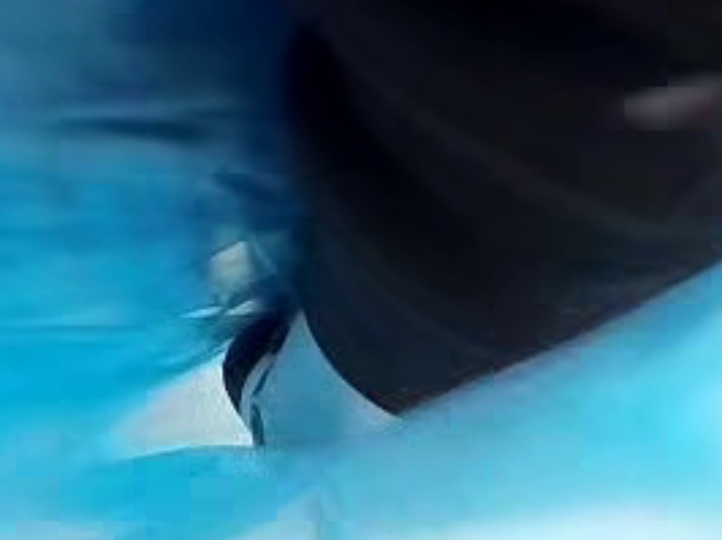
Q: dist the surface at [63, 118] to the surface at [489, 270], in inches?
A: 2.0 in.
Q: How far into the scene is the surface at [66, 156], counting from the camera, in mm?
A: 96 mm.
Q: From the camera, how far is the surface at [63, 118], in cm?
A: 9.3 cm.
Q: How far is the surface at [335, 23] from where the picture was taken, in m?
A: 0.064 m.
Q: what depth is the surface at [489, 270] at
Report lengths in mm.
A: 81 mm.
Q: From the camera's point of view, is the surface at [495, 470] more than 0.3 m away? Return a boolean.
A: False
